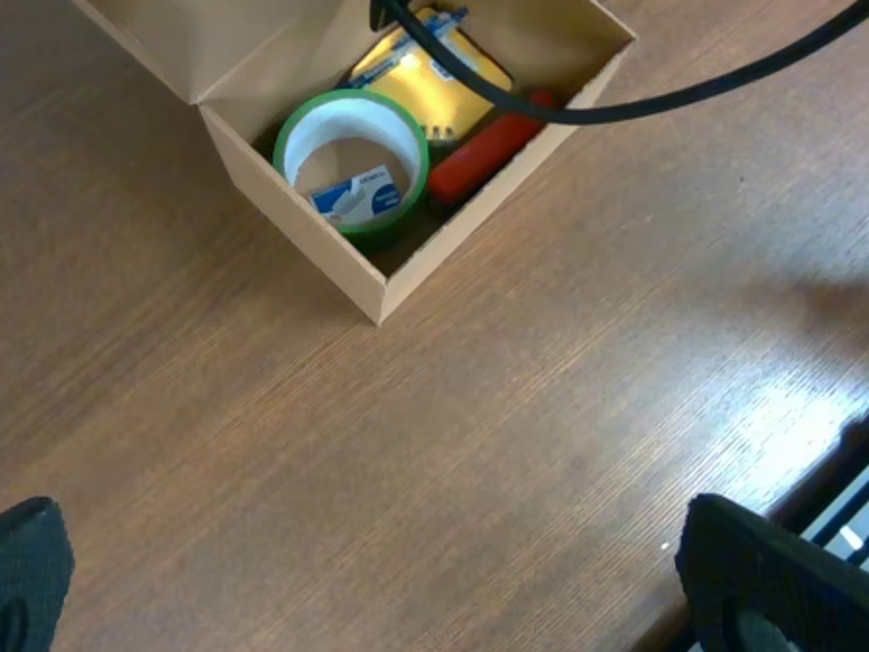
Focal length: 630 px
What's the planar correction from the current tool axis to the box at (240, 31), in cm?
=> 7.4 cm left, 5.6 cm up
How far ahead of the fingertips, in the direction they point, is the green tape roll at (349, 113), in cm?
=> 32.7 cm
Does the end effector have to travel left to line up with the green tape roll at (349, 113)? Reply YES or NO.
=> YES
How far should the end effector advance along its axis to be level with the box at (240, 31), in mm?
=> 284 mm
